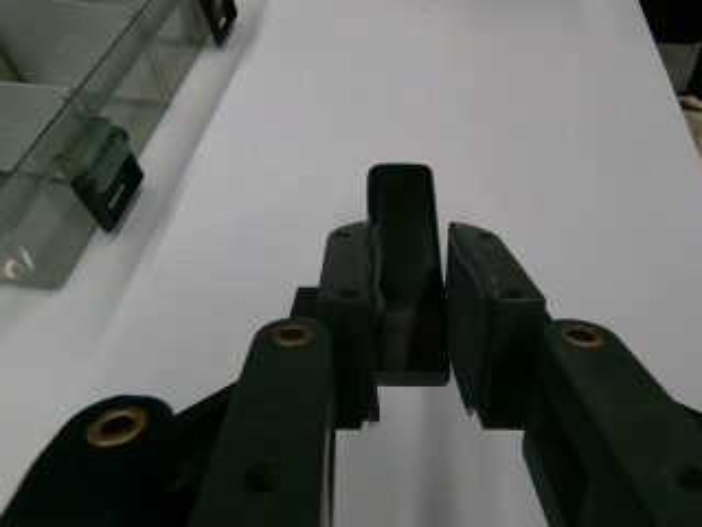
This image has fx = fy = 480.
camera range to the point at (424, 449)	0.128 m
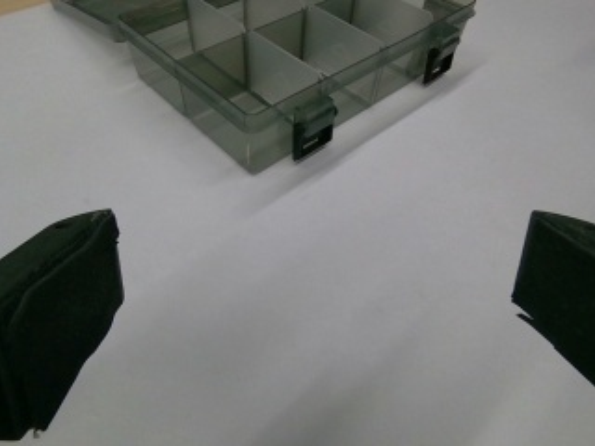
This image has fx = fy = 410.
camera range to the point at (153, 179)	0.213 m
